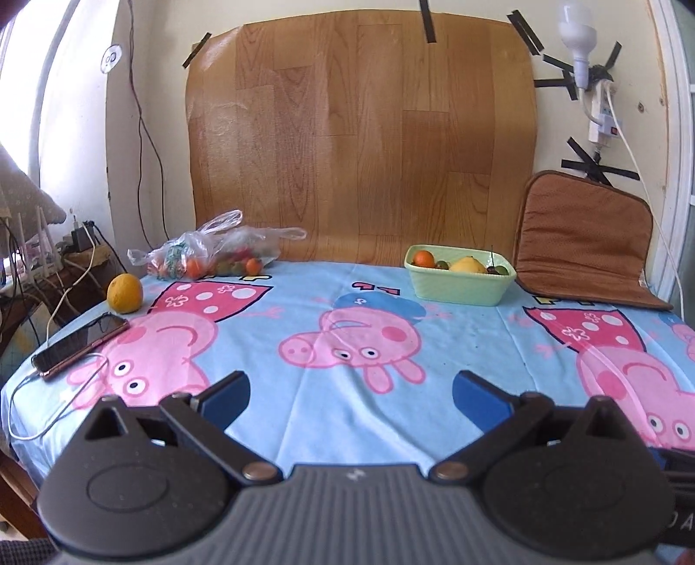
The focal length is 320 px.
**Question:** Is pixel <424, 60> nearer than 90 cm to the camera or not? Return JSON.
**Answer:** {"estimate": true}

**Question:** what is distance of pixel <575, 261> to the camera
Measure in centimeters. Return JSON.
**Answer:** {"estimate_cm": 58.8}

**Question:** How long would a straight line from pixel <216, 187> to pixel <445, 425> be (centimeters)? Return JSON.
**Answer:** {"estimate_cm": 69.8}

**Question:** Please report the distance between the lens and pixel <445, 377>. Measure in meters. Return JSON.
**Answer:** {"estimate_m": 0.310}

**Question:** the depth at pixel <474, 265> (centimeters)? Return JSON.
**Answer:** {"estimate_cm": 45.9}

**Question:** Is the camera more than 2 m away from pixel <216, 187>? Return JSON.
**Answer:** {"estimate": false}

